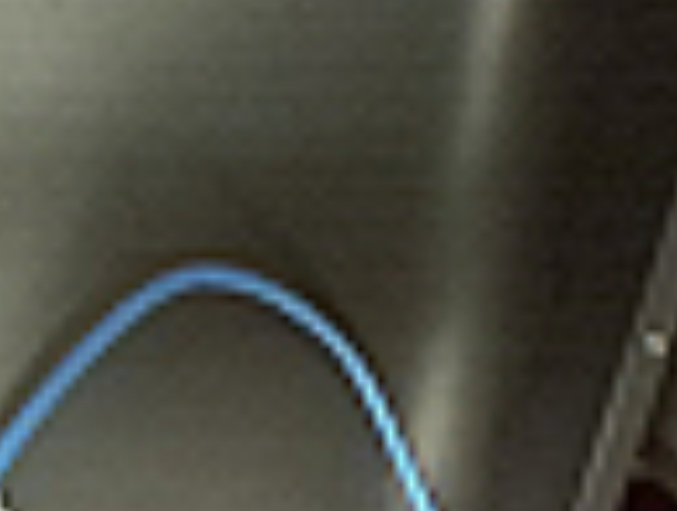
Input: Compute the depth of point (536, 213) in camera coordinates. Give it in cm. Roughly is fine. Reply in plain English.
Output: Close to 22 cm.
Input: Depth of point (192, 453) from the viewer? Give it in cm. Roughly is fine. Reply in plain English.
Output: 21 cm or so.
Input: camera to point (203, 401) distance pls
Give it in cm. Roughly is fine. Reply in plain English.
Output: I'd estimate 21 cm.
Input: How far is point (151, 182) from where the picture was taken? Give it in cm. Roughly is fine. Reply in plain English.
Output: The depth is 20 cm.
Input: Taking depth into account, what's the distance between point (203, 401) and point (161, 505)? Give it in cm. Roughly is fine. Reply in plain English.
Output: Straight line: 3 cm.
